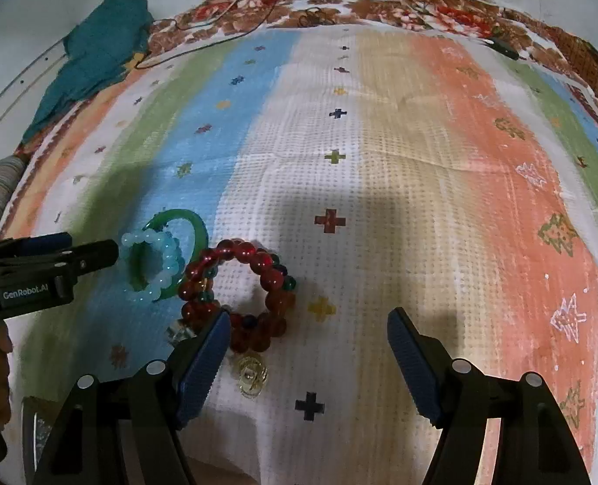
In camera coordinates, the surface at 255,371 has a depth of 13.7 centimetres.
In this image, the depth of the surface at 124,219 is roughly 21.5 centimetres.
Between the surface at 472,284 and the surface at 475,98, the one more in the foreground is the surface at 472,284.
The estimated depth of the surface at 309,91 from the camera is 26.4 centimetres.
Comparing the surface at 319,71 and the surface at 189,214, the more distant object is the surface at 319,71.
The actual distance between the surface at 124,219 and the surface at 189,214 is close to 7.9 centimetres.
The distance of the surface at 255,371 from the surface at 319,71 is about 33.2 centimetres.
